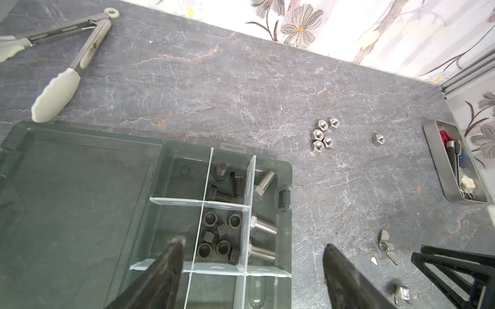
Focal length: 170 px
**Question:** Move the end effector until it points at the black nut located at (234, 255) — how far in each direction, sideways and vertical? Answer in a sentence.
**Answer:** Lining the jaws up with the black nut located at (234, 255) requires a translation of 2.4 cm left and 14.4 cm down.

**Question:** Would moving the gripper 6 cm in its pointing direction leave it still before the black nut located at (234, 255)?
**Answer:** Yes

**Question:** How far must the end effector move forward until its tips are level with the silver screw located at (269, 176)? Answer in a sentence.
**Answer:** To be level with the silver screw located at (269, 176), the gripper must still advance 19.0 cm.

**Question:** In the left-right direction, how far is the dark grey plastic organiser tray located at (98, 196) from the fingers? Answer in a sentence.
**Answer:** The lateral shift required before the jaws line up with the dark grey plastic organiser tray located at (98, 196) is 21.7 cm left.

